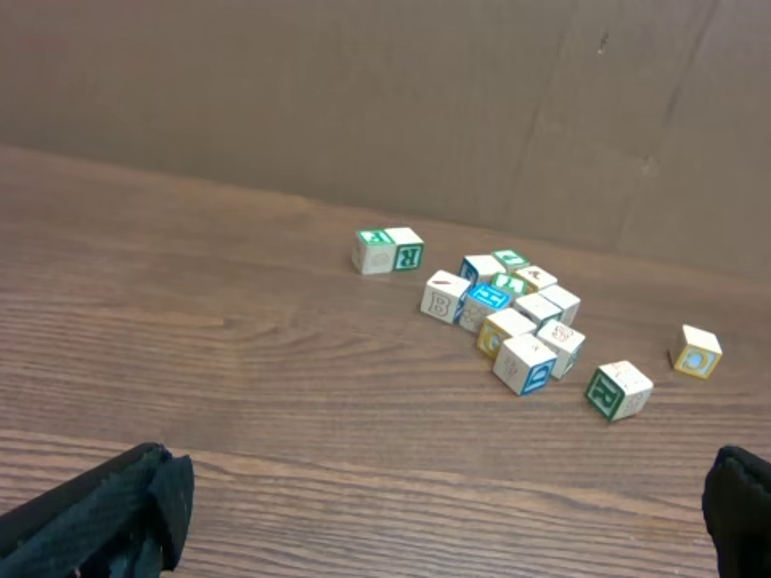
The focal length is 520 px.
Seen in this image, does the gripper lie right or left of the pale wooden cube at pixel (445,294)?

left

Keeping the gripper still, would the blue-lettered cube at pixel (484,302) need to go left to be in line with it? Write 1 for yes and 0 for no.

1

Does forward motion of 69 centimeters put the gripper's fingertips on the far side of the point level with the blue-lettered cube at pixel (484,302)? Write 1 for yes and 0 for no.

1

